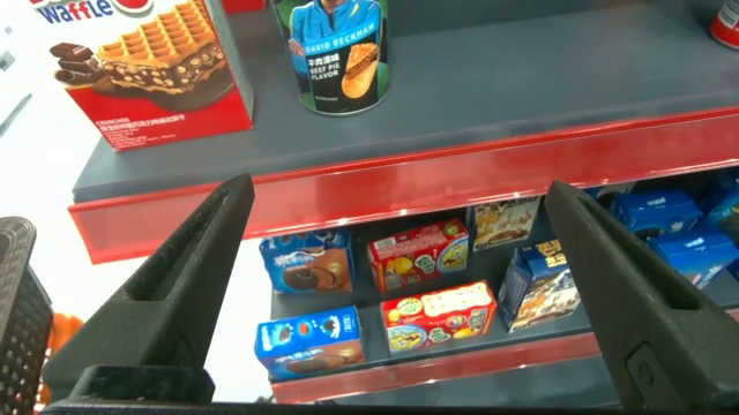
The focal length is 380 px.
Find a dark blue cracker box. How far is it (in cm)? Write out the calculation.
Position in the image: (308, 345)
Edge pixels: (257, 355), (360, 335)
Apparent span = √((360 − 257)² + (355 − 335)²) = 105 px
Real span ≈ 13.1 cm
Distance = focal length × real span ÷ apparent span = 380 × 13.1 ÷ 105 = 47.4 cm
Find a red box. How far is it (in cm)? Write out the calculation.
Position in the image: (434, 317)
Edge pixels: (386, 328), (495, 305)
Apparent span = √((495 − 386)² + (328 − 305)²) = 111 px
Real span ≈ 14.6 cm
Distance = focal length × real span ÷ apparent span = 380 × 14.6 ÷ 111 = 50.0 cm
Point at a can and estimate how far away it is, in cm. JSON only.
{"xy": [335, 29], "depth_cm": 20.4}
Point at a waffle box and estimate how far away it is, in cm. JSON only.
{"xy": [136, 62], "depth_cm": 19.7}
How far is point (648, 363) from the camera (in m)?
0.077
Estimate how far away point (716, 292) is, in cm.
57.4
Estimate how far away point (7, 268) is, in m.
0.256
